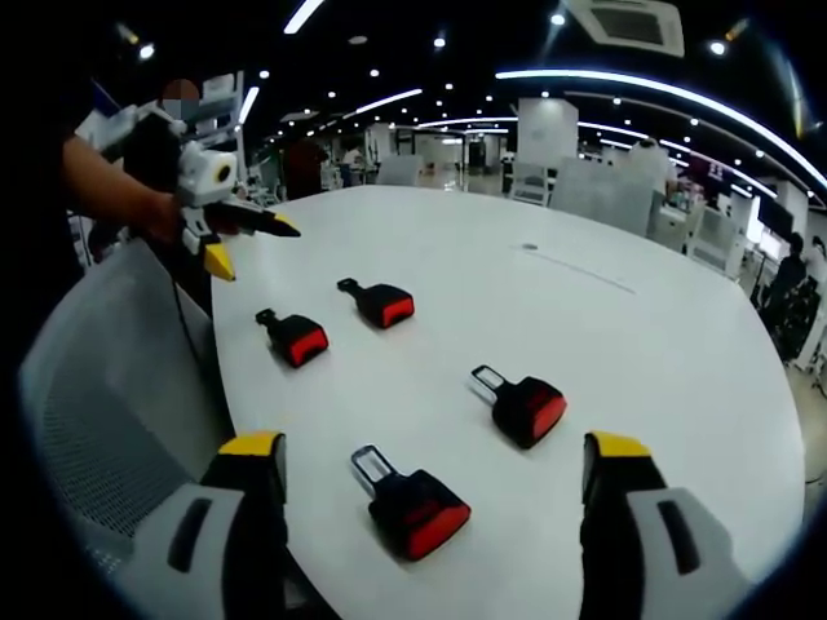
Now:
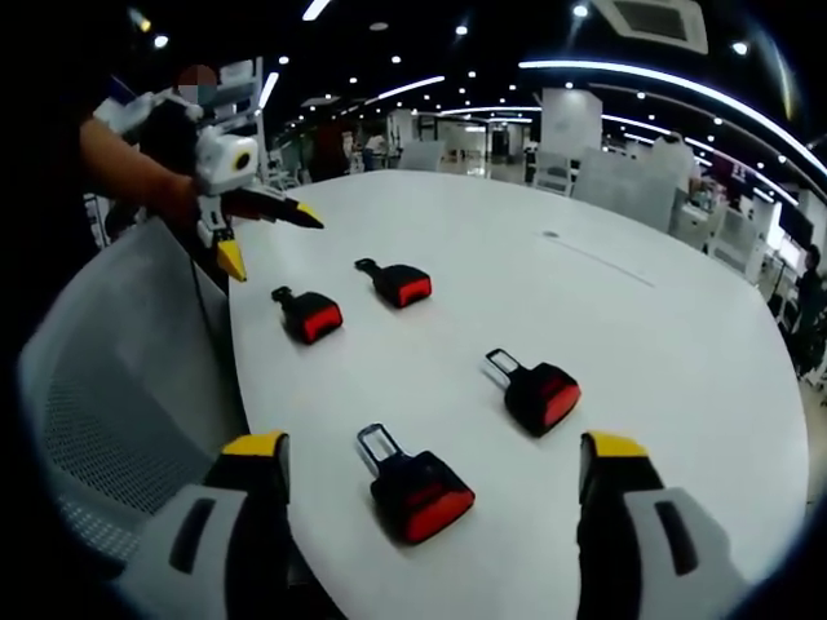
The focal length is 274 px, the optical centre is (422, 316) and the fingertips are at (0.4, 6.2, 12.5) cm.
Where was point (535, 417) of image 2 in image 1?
[523, 430]
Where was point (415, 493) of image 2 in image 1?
[413, 511]
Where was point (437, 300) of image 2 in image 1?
[420, 318]
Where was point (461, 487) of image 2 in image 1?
[457, 502]
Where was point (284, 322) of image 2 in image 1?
[270, 345]
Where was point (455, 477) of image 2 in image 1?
[450, 493]
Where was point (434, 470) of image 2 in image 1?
[429, 488]
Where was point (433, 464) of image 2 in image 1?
[427, 481]
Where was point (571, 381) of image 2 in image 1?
[557, 393]
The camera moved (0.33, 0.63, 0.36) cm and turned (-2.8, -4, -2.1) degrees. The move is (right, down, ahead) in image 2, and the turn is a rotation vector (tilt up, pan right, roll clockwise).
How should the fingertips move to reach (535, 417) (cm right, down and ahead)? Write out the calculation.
Match in image 1: (523, 430)
Lens distortion: too large to triangulate
Estimated depth ~ 17.4 cm
Right of the camera ~ 8.1 cm
Down from the camera ~ 7.2 cm
Offset = (right, down, depth) - fingertips = (8.1, 7.2, 17.4) - (0.4, 6.2, 12.5) = (7.7, 1.0, 4.9) cm
Would the fingertips close on that exact spot? no
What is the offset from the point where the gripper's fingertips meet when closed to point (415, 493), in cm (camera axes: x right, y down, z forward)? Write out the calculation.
Match in image 1: (413, 511)
Lens distortion: too large to triangulate
Estimated depth ~ 13.0 cm
Right of the camera ~ -0.4 cm
Down from the camera ~ 9.9 cm
Offset = (right, down, depth) - fingertips = (-0.4, 9.9, 13.0) - (0.4, 6.2, 12.5) = (-0.8, 3.7, 0.5) cm
Would the fingertips close on that exact spot? no
